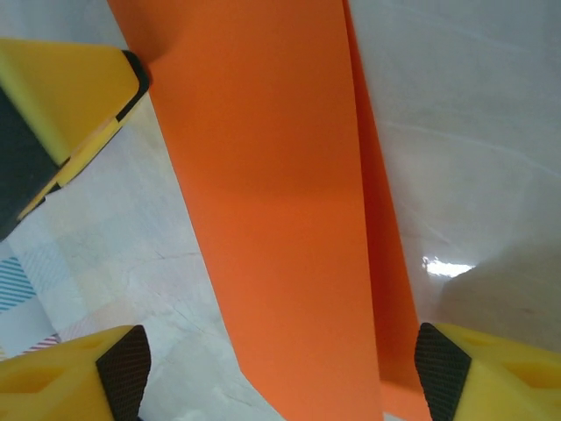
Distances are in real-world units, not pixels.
The spot at column 398, row 159 lies at a distance from the spot at column 156, row 32 of about 3.9 inches.
The estimated distance from the spot at column 21, row 113 to the spot at column 67, row 405 is 2.9 inches.
Going straight from the spot at column 394, row 256 to the spot at column 91, row 303 covers 14.0 inches.
From the lens, the spot at column 21, row 113 is about 3.5 inches away.
From where the picture was taken, the spot at column 156, row 32 is about 4.9 inches away.
